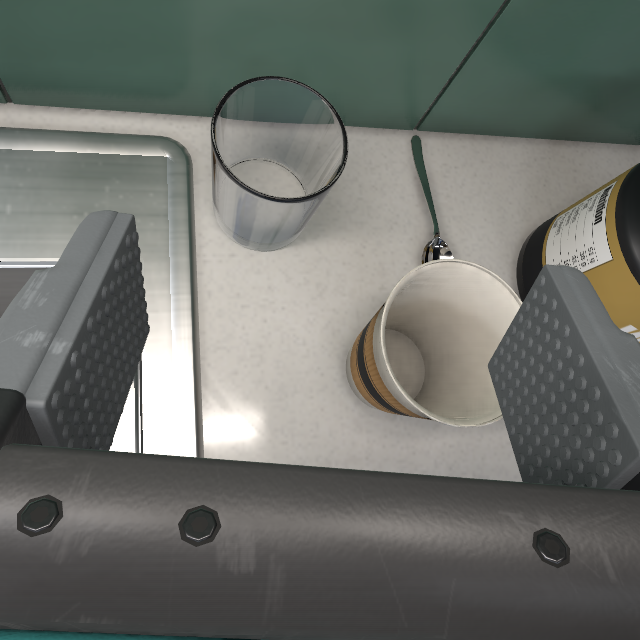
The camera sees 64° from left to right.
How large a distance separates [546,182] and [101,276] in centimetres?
44.2

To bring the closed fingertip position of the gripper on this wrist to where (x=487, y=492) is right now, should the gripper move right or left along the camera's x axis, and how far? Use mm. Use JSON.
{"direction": "right", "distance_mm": 19}

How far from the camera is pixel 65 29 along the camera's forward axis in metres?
0.294

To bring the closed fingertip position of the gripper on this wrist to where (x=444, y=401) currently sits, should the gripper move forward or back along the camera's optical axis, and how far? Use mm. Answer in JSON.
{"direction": "forward", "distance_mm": 198}

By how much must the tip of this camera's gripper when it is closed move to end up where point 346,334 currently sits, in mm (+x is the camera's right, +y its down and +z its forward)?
(16, 16, 243)

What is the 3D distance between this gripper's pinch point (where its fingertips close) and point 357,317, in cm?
25.0

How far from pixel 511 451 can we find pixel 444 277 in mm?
168

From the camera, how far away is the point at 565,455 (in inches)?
4.15

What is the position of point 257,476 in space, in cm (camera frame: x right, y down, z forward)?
(-0.8, 2.0, 6.5)

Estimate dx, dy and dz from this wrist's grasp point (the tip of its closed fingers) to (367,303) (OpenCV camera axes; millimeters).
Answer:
(32, -7, 253)

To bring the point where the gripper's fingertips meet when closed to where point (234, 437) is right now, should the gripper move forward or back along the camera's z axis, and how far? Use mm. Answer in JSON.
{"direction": "forward", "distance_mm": 208}

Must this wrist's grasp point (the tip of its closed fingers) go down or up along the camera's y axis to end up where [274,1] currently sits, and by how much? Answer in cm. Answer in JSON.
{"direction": "up", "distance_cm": 17.3}

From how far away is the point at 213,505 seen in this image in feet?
0.202

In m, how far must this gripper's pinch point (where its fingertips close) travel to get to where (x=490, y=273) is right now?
0.179

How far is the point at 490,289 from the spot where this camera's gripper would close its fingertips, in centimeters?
18.6

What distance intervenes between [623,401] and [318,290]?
291 mm

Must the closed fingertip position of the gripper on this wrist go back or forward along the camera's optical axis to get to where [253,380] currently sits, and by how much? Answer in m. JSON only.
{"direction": "forward", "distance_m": 0.220}

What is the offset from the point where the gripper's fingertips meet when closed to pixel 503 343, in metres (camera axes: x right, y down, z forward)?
(0.046, 0.012, 0.007)

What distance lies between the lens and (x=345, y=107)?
388 mm

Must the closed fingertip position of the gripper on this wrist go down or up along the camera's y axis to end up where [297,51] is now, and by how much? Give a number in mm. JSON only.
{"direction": "up", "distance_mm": 165}
